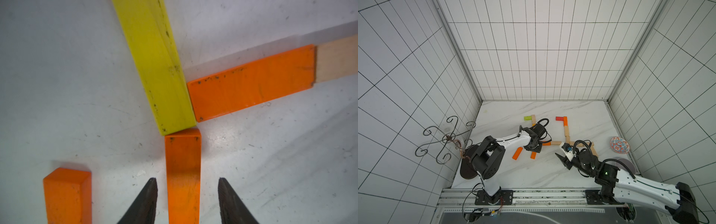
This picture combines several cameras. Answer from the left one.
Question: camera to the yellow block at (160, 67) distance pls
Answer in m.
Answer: 0.08 m

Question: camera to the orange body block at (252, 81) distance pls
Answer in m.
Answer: 0.09 m

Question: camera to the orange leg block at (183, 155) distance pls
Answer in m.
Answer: 0.10 m

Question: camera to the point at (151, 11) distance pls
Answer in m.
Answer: 0.07 m

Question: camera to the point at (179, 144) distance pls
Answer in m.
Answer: 0.10 m

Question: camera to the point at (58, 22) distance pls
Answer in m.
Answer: 0.08 m

